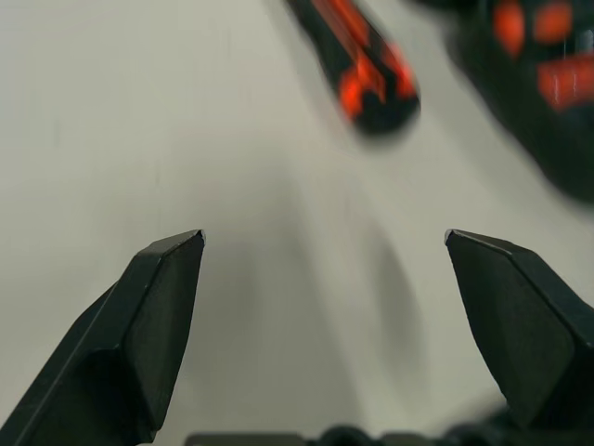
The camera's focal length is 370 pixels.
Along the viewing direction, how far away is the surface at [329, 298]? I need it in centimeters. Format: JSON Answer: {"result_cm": 14.3}
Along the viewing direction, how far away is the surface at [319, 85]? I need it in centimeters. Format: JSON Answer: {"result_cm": 18.3}
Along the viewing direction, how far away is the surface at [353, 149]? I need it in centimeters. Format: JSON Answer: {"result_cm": 17.2}
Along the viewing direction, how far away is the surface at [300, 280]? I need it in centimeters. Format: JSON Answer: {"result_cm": 14.4}
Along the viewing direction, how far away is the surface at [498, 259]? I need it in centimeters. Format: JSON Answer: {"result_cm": 7.9}
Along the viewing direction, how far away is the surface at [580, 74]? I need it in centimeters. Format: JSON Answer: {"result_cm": 18.9}
